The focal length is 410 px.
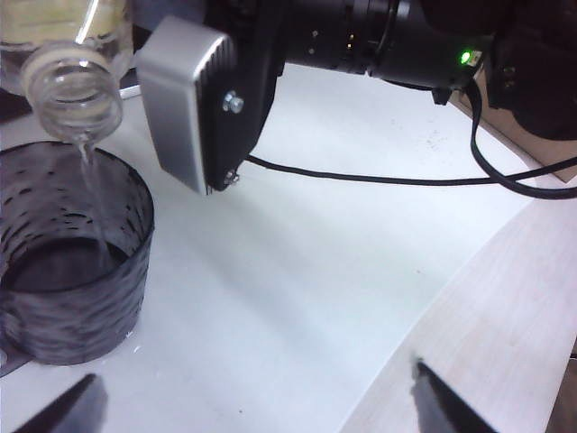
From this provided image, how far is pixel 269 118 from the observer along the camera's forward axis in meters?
0.40

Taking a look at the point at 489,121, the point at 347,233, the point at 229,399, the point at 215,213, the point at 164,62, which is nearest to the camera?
the point at 164,62

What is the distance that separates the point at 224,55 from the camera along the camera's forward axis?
12.4 centimetres

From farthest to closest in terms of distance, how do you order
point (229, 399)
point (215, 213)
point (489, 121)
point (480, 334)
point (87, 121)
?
point (489, 121) > point (480, 334) > point (215, 213) > point (229, 399) > point (87, 121)

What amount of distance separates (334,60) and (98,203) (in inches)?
5.92

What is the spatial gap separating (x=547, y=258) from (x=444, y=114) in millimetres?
207

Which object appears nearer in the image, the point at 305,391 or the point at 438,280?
the point at 305,391

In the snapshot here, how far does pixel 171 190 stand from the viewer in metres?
0.31

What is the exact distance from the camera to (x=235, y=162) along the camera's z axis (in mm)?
162

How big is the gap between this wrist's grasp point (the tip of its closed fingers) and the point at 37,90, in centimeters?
11.1

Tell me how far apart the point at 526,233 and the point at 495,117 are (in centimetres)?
20.4

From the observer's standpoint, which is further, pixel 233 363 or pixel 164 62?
pixel 233 363

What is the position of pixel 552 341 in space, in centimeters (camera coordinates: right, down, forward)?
(25.4, 12.3, 40.7)

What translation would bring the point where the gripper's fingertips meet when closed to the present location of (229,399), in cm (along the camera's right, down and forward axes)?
(-3.0, 7.0, 14.9)

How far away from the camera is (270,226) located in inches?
12.79

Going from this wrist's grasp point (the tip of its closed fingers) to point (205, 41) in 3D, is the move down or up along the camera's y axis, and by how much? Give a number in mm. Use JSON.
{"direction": "up", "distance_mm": 88}

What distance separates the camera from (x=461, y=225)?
39.9cm

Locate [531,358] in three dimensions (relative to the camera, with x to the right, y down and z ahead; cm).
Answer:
(22.1, 13.3, 38.7)

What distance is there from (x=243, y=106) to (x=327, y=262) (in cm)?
19.8

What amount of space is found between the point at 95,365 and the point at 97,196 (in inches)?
3.76

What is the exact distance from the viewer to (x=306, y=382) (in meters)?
0.26

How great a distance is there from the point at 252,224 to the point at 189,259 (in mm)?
58

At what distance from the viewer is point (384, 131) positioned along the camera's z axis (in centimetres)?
44.2

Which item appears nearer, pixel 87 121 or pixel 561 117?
pixel 87 121

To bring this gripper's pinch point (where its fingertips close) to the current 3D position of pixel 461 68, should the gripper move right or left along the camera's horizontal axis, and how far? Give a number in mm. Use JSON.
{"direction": "right", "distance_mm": 84}

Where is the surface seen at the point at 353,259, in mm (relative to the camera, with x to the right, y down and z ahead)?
(47, 34, 333)

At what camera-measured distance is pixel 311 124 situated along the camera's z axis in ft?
1.35
